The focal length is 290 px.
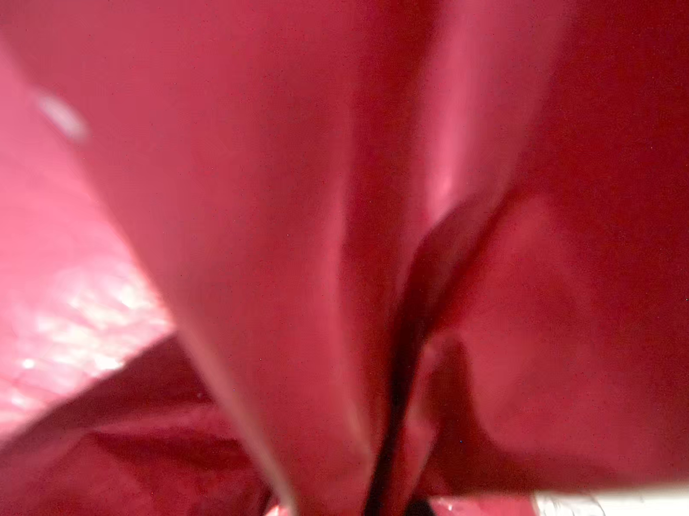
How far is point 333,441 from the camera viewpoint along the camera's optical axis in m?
0.07

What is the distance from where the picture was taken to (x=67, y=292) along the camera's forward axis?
90mm

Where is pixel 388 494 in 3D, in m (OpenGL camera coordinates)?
(0.010, -0.047, -0.063)

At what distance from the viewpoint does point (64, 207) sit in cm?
8.4

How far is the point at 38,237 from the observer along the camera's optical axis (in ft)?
0.28

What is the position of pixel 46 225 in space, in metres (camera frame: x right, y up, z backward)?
(-0.082, 0.008, -0.085)

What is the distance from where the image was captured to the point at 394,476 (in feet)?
0.22

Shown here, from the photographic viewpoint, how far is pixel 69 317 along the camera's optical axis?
92 millimetres

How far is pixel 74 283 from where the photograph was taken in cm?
9.0

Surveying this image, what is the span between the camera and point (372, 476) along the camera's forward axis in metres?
0.07

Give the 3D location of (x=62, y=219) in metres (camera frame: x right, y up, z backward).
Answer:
(-0.077, 0.010, -0.085)

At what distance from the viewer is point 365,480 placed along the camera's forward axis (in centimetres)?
6.8
